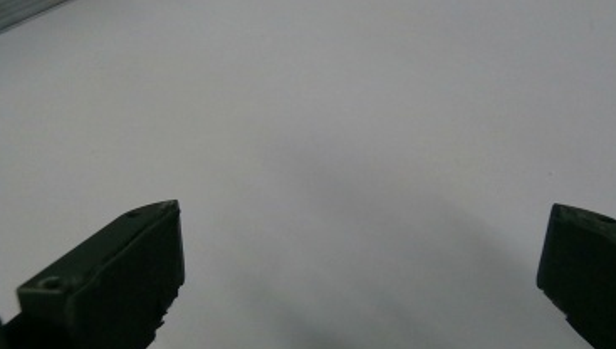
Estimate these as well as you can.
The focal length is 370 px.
Compute the depth of the surface at column 10, row 274 in camera coordinates. Use m.
0.157 m
So how far away from us is the surface at column 336, row 52 in this picture (m)?
0.227 m
What's the camera depth reading for the surface at column 103, row 328 (m)?
0.061 m
How much more distant than the surface at column 443, row 257 is the surface at column 485, row 153 (m)?
0.028 m
What depth does the camera see the surface at column 329, row 88 at (m)?
0.207 m
Camera distance of the surface at column 318, row 130 (m)?
0.189 m
How far is the surface at column 318, row 130 to the surface at column 485, row 153 (m)?
0.082 m
